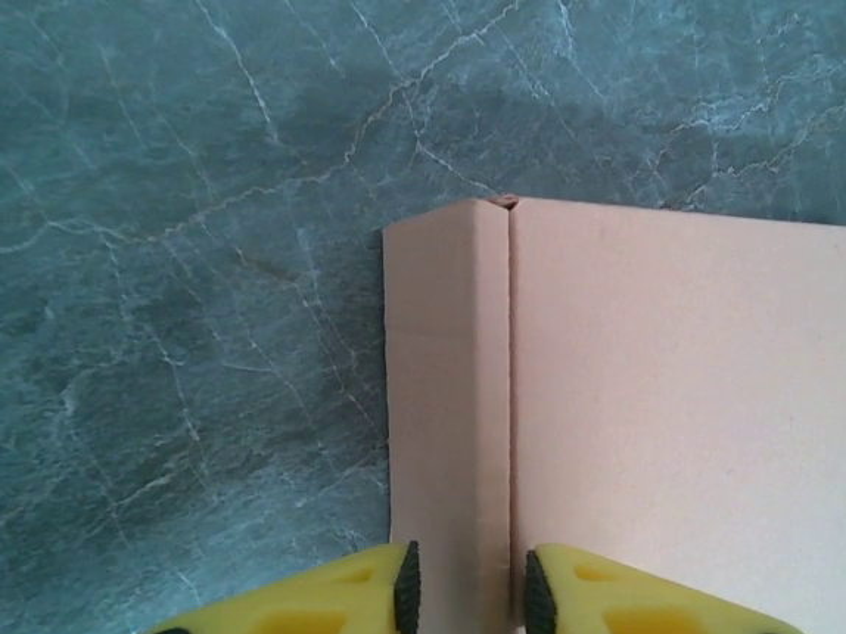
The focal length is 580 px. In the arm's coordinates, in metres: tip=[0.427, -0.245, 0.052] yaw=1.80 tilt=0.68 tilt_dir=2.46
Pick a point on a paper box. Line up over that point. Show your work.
Paper box: at (686, 397)
Spot straight below the gripper: (471, 569)
Gap right in the image ≈ 0.048 m
Gap up in the image ≈ 0.025 m
Image right, in the arm's axes = (cos(yaw), sin(yaw)) = (cos(1.80), sin(1.80)) = (-0.227, 0.974)
Image up, in the arm's axes = (-sin(yaw), cos(yaw)) = (-0.974, -0.227)
Move = gap right × image right + gap up × image up = 0.048 × (-0.227, 0.974) + 0.025 × (-0.974, -0.227) = (-0.035, 0.041) m
Goal = tip + move = (0.427, -0.245) + (-0.035, 0.041) = (0.392, -0.204) m
Distance to move = √((-0.035)² + 0.041²) = 0.054 m
Already lined up (within 0.02 m)? 0.054 ≥ 0.02, so no
